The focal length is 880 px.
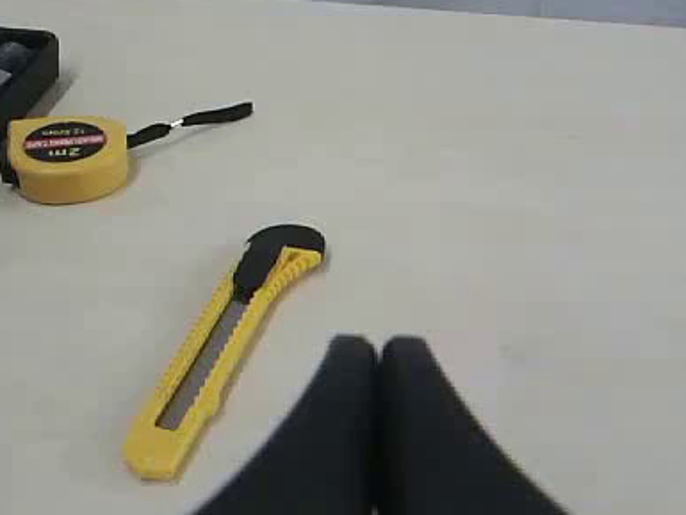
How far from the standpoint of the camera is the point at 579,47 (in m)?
0.614

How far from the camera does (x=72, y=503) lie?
315 millimetres

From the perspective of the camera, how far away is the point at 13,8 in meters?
0.627

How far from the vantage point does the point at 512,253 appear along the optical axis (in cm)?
43.0

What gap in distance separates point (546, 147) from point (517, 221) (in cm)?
7.9

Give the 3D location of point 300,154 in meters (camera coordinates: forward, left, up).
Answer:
(0.493, 0.024, 0.058)

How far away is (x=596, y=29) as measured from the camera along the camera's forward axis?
0.639m

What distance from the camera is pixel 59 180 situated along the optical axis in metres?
0.437

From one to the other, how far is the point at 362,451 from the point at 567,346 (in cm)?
30.9

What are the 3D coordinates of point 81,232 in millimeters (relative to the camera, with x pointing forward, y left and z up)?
(430, 127, 12)

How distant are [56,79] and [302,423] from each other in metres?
0.499

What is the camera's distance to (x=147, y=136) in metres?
0.487

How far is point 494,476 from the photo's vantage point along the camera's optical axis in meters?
0.083

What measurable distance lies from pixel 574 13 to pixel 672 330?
0.732 meters

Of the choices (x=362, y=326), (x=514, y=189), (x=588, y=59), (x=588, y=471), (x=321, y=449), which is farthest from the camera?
(x=588, y=59)

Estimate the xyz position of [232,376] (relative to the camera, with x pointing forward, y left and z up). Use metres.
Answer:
(0.363, 0.045, -0.048)

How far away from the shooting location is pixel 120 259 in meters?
0.416

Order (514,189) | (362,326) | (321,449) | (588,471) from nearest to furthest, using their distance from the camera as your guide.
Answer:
(321,449) → (588,471) → (362,326) → (514,189)

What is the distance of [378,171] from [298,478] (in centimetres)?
40.7

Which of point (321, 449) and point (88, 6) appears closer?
point (321, 449)

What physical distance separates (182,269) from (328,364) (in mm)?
312

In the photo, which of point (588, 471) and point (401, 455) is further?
point (588, 471)

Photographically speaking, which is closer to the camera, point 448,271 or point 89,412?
point 89,412
